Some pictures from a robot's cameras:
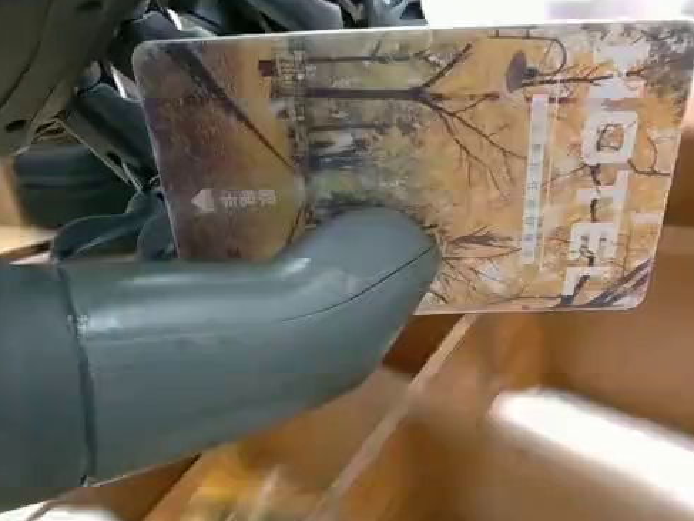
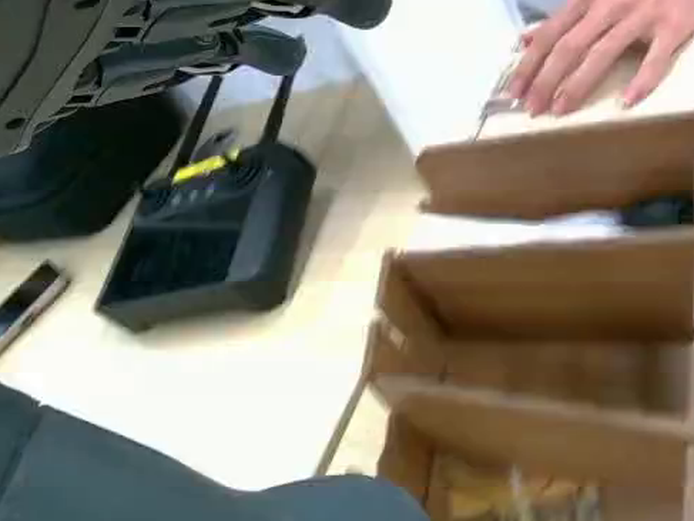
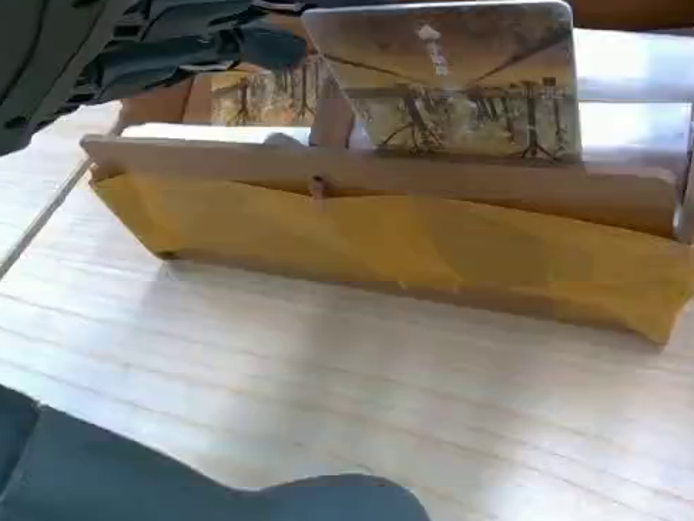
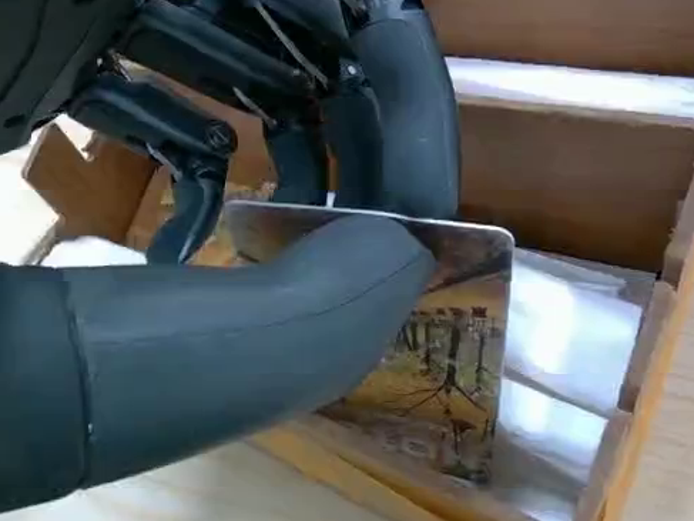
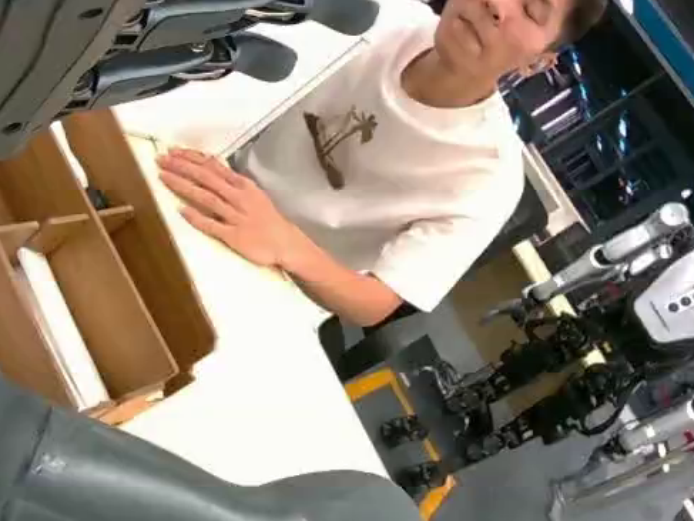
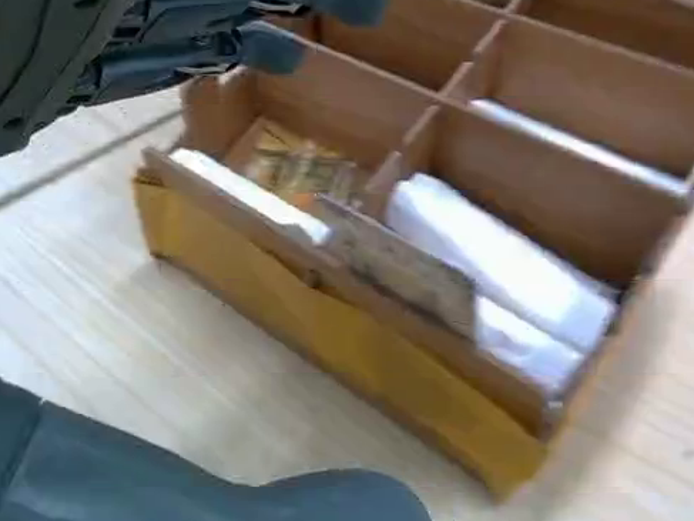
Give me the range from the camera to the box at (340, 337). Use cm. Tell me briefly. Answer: Its depth is about 23.9 cm.
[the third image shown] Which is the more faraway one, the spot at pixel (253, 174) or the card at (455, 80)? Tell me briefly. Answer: The spot at pixel (253, 174) is further.
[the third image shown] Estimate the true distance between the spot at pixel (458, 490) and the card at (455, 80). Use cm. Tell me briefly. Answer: I'd say 10.9 cm.
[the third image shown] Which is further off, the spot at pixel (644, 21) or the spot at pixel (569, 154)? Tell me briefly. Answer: The spot at pixel (644, 21) is further away.
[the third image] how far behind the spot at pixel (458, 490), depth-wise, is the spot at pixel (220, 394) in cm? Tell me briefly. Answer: That's about 4.4 cm.
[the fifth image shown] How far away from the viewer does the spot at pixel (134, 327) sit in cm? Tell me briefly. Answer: 37.2 cm.
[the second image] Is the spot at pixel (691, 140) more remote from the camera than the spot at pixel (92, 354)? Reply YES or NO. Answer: NO
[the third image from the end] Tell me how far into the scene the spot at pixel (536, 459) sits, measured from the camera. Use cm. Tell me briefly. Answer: It's about 18.3 cm away.
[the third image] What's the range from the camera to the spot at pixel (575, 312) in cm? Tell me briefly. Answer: It's roughly 18.8 cm from the lens.
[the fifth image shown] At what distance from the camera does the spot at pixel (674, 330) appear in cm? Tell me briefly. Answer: It's about 182.4 cm away.
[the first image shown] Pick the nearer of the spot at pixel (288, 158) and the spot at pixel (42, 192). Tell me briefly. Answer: The spot at pixel (288, 158) is closest.
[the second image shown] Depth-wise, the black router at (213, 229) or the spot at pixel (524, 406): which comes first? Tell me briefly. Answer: It looks like the spot at pixel (524, 406) is nearer.
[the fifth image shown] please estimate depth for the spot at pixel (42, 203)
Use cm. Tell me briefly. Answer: Roughly 38.7 cm.
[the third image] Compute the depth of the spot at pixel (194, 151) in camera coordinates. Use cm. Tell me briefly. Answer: About 19.9 cm from the camera.
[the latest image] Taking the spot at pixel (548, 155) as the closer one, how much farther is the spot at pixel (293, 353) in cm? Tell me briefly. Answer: Looks like 4.8 cm.
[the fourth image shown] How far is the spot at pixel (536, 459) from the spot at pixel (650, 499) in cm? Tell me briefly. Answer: I get 3.2 cm.
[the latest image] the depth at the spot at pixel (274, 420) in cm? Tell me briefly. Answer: Roughly 24.9 cm.
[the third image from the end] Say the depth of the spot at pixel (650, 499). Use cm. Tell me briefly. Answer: Estimated at 16.8 cm.
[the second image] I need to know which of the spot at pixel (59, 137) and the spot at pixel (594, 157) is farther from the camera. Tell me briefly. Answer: The spot at pixel (59, 137) is more distant.
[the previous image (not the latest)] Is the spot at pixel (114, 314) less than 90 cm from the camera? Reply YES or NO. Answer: YES
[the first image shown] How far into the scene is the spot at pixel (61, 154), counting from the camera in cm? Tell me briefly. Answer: 78.1 cm, roughly.
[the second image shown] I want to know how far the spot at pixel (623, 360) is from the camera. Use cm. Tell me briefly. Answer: 20.2 cm from the camera.
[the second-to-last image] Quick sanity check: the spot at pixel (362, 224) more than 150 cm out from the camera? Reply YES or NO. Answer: NO
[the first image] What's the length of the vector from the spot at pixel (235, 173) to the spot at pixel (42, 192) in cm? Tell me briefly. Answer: About 82.5 cm apart.
